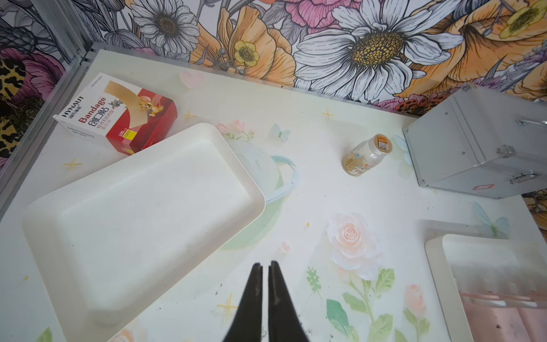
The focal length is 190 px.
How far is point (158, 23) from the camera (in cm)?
40.5
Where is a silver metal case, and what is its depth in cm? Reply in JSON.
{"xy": [479, 142], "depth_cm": 35.9}
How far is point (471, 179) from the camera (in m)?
0.408
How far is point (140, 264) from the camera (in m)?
0.272
